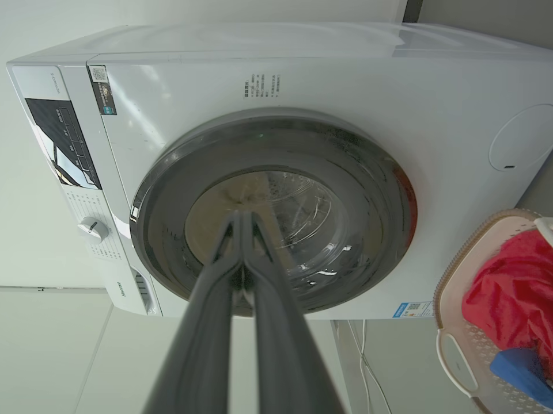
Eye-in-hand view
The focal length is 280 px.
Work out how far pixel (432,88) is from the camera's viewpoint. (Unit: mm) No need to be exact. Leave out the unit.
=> 403
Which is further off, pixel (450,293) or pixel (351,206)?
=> pixel (450,293)
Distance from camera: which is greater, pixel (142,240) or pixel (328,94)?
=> pixel (142,240)
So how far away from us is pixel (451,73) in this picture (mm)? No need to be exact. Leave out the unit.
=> 393
